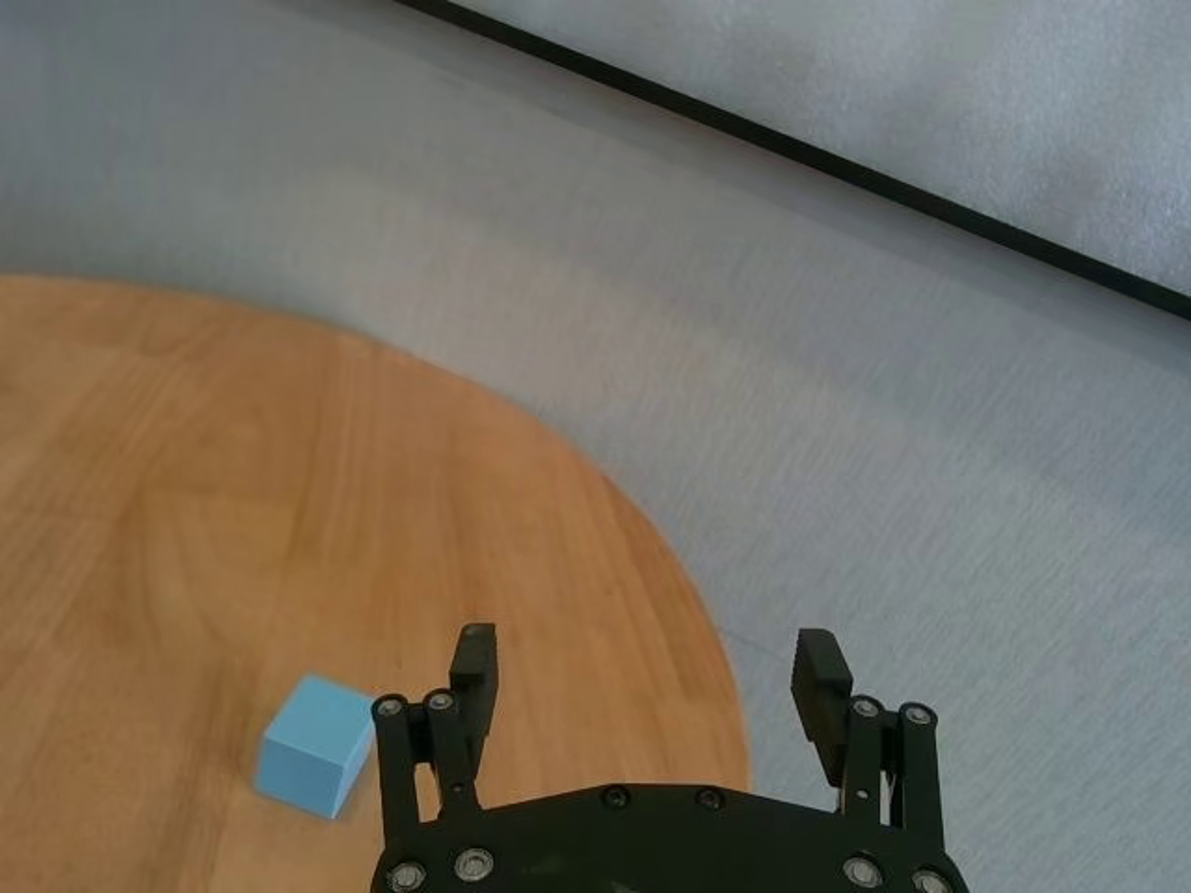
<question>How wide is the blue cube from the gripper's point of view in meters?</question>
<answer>Best guess: 0.033 m.</answer>
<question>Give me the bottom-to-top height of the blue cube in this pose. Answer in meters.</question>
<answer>I'd say 0.031 m.</answer>
